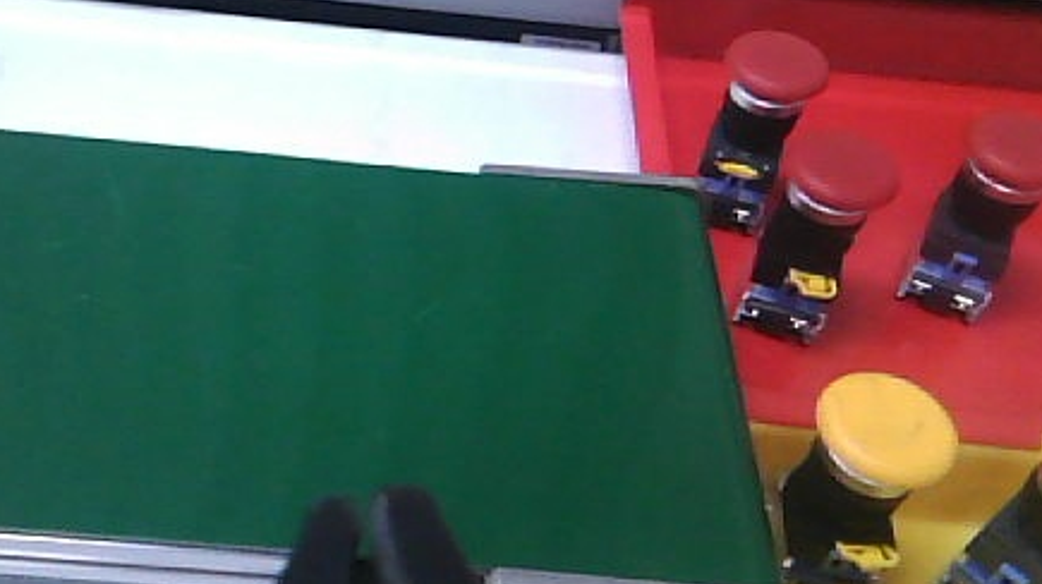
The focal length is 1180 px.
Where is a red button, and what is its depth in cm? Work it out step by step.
Location: (777, 65)
Edges: (729, 67), (827, 67)
Size in pixels = 827 - 729 = 98 px
True size ≈ 3.6 cm
Depth = focal length · true size / size in pixels = 1180 · 3.6 / 98 = 43.3 cm
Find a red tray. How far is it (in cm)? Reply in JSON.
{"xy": [921, 63], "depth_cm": 55.2}
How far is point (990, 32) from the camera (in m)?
0.536
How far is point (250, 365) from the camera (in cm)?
33.9
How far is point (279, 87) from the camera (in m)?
0.530
